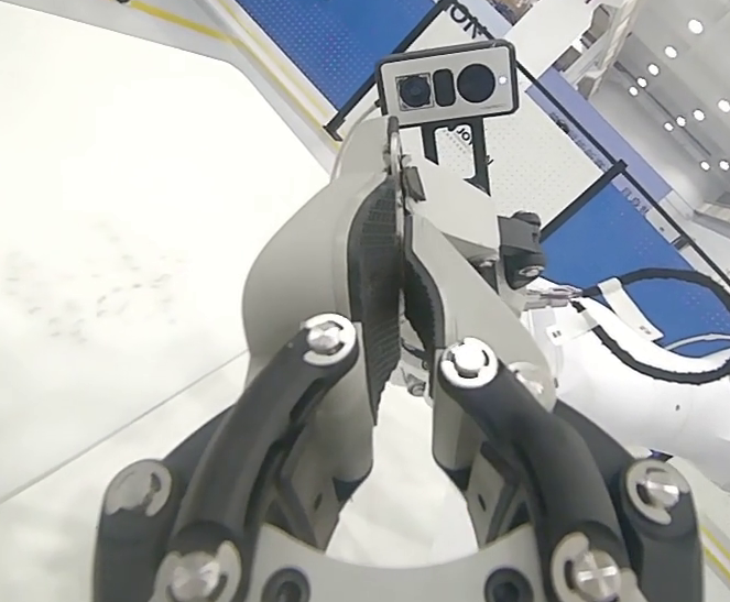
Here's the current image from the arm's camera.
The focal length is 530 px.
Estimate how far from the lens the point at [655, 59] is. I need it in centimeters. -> 611.3
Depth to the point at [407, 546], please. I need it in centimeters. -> 43.1
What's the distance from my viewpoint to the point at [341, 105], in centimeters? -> 333.7
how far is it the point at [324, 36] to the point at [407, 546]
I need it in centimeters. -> 339.9
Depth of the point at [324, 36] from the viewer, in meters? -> 3.240
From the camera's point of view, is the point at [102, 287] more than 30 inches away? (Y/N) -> N.
